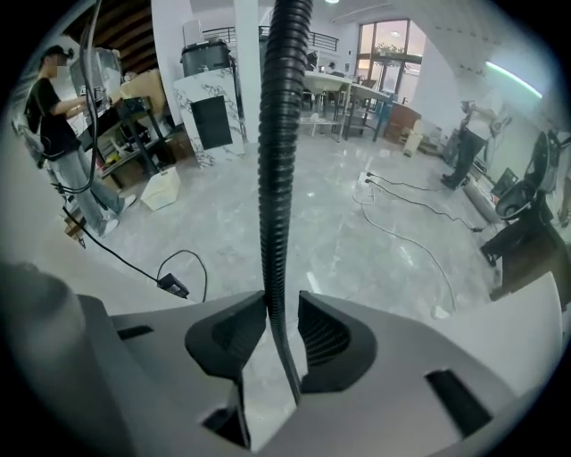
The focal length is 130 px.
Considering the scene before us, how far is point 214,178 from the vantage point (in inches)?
39.96

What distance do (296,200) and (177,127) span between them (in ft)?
5.929

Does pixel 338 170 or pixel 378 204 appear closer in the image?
pixel 378 204

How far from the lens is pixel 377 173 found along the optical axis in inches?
43.41

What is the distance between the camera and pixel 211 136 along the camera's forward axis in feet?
3.143

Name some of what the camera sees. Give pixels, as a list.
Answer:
- hose [278, 178]

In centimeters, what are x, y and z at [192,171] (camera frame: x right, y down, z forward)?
(-90.9, -53.4, 112.2)

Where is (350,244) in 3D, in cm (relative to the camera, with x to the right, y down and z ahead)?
(33.3, 9.1, 64.7)

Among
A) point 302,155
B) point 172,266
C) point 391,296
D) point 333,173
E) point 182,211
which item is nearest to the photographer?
point 391,296

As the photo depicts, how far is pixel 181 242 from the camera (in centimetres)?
65.5

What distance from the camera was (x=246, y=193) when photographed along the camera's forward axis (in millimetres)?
890

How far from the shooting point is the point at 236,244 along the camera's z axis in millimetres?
653

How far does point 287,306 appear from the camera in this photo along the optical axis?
1.591 feet

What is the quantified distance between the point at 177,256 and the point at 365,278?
93.7cm

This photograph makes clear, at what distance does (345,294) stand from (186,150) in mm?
2051

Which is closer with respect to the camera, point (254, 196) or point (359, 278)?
point (359, 278)

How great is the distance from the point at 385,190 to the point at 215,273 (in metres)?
1.312

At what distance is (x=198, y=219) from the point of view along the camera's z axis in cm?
75.4
